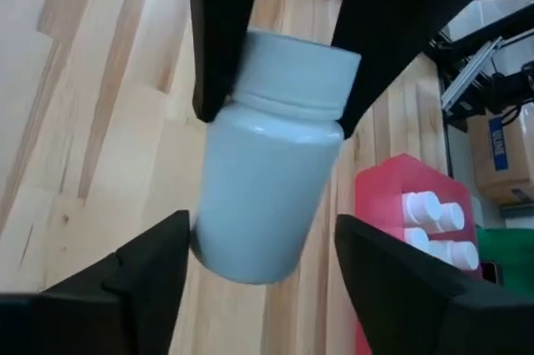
- estimated width of the white bottle near 273,132: 3.6 cm.
- real length of the white bottle near 273,132: 7.0 cm.
- the white bottle near 273,132 distance from lens: 8.2 cm.
